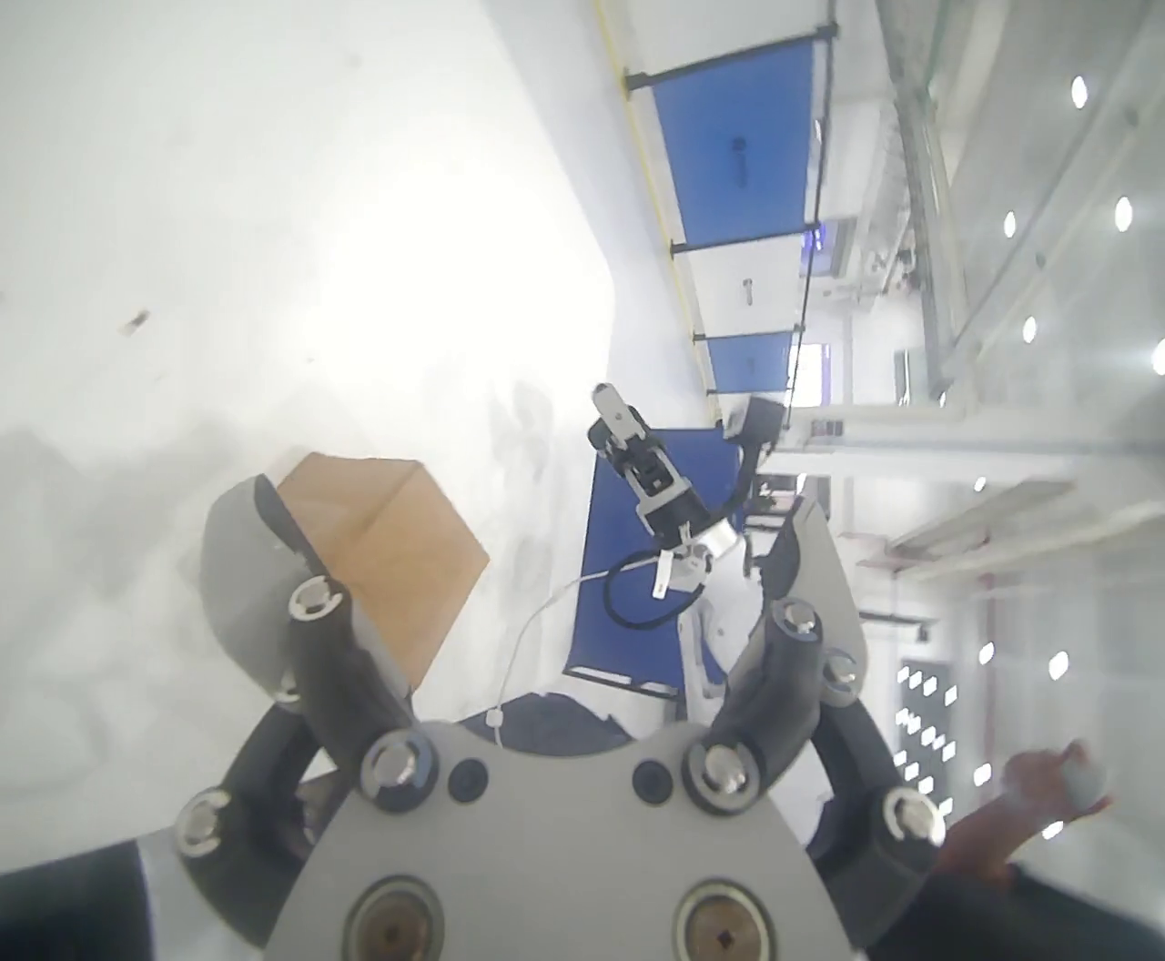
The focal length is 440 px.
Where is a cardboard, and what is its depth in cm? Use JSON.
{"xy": [382, 525], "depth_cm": 17.9}
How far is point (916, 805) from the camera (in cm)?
6.5
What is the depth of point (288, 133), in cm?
21.4
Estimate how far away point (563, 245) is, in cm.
51.4
